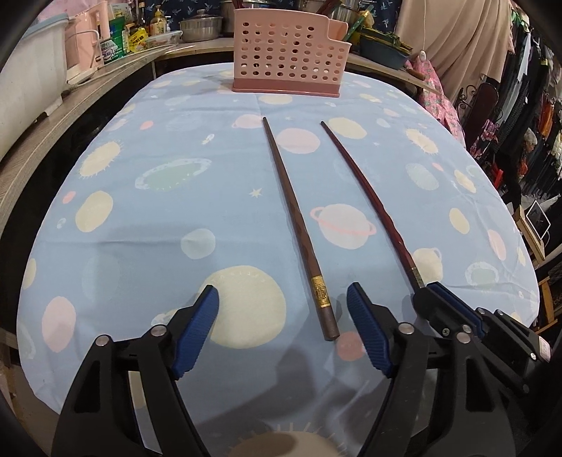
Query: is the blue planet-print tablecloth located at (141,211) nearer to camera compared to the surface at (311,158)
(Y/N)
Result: Y
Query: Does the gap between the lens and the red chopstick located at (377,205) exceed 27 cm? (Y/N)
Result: N
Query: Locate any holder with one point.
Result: (288,60)
